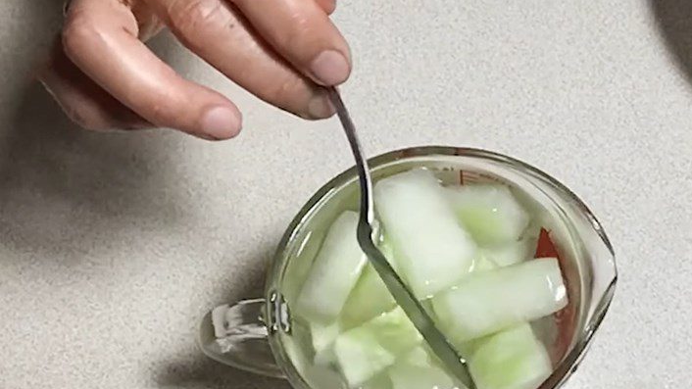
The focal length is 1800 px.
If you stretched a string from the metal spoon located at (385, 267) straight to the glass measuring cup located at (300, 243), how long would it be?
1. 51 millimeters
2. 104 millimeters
1.

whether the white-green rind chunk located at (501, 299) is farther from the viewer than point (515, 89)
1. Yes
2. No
2.

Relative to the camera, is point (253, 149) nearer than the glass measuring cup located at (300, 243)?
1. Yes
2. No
2.

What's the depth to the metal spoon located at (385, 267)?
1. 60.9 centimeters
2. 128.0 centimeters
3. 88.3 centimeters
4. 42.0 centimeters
1.

